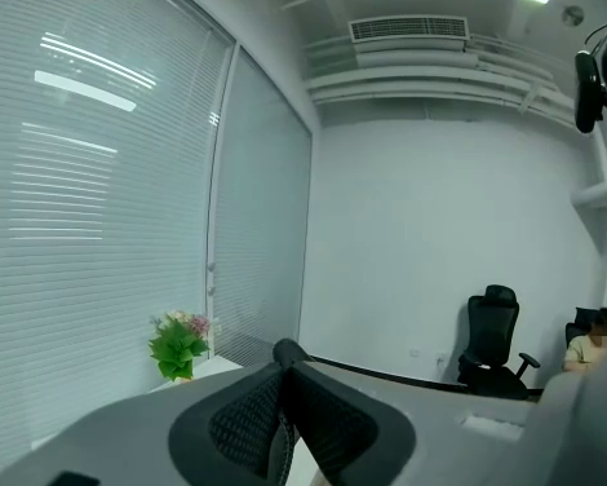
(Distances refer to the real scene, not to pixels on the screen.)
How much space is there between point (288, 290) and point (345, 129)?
1705mm

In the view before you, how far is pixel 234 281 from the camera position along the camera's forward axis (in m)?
0.943

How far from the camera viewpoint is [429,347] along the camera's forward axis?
1560mm

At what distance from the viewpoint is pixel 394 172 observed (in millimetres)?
1742

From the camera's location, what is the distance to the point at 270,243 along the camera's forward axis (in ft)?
4.154

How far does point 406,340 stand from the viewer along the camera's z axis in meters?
1.631

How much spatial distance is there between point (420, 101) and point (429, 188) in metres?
0.988

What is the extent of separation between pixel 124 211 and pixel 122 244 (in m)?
0.104

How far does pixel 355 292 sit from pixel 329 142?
1.537 m

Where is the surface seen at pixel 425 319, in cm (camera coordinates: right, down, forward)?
(115.5, 69.4, 159.2)

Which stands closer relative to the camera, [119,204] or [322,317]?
[119,204]

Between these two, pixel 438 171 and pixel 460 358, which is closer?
pixel 460 358

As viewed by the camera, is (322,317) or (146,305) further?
(322,317)

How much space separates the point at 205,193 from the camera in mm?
762

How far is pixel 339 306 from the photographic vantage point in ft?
5.999

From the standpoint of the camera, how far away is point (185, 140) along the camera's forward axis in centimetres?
64.6

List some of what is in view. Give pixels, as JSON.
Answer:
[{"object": "office chair", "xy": [495, 339]}]

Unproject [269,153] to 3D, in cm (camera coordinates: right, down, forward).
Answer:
(-21.2, -58.0, 119.3)
